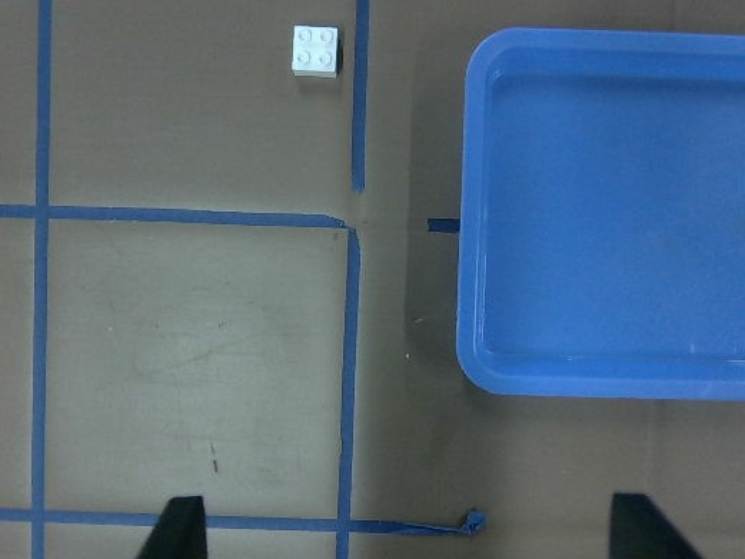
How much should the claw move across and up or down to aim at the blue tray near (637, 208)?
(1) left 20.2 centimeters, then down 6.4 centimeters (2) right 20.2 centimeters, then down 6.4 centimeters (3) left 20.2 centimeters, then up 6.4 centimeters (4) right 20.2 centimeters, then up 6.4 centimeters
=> (4)
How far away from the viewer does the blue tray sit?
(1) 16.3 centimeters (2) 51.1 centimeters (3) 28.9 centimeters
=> (2)
